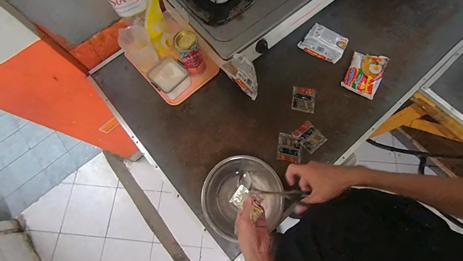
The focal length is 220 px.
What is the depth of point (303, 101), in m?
0.722
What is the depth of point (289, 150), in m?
0.677
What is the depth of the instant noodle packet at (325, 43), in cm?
76.4
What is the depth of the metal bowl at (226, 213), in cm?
61.0
